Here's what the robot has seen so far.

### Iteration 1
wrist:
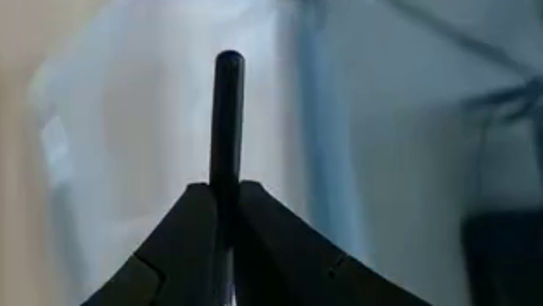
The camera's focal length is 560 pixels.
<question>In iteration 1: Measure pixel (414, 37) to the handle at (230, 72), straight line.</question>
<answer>About 2.52 m apart.</answer>
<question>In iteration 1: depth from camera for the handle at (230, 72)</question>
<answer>0.11 m from the camera.</answer>

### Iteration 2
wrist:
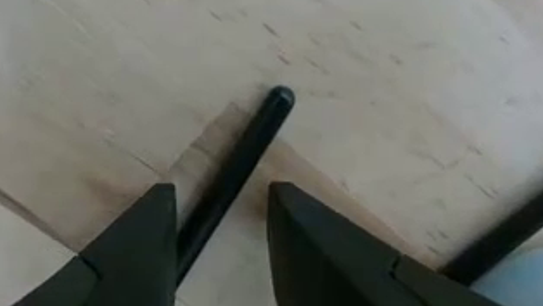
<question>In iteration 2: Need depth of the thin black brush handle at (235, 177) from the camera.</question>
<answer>That's 0.11 m.</answer>
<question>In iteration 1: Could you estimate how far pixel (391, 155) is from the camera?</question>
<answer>2.19 m, roughly.</answer>
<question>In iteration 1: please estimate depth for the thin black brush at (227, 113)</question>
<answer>Somewhere near 0.11 m.</answer>
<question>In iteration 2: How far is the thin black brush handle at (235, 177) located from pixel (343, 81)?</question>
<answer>Straight line: 0.03 m.</answer>
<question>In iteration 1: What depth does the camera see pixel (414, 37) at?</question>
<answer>That's 2.51 m.</answer>
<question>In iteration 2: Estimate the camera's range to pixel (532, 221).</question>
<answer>It's about 0.12 m away.</answer>
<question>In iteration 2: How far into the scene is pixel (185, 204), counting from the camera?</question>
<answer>The depth is 0.11 m.</answer>
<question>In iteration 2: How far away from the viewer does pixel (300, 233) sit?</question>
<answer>Around 0.09 m.</answer>
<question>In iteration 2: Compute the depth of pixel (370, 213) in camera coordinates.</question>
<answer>It's about 0.12 m away.</answer>
